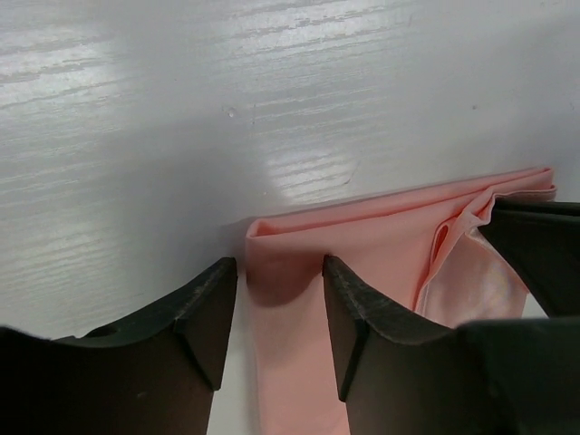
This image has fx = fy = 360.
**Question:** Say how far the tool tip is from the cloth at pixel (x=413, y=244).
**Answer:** 2.7 inches.

